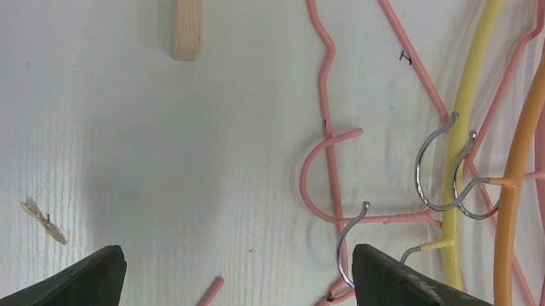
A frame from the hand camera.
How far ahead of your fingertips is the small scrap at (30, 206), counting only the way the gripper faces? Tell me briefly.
Looking down the gripper's axis, the fingertips are behind the small scrap at (30, 206) by 0.054m.
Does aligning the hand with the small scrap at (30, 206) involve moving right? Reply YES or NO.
NO
